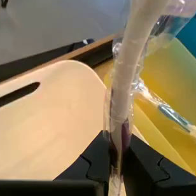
[INFO] real distance the point at (88, 90) to the point at (58, 80): 2.8 cm
[INFO] the point at (92, 30) ↔ the point at (30, 50) distance: 50.3 cm
[INFO] camera depth of the point at (44, 137): 21.6 cm
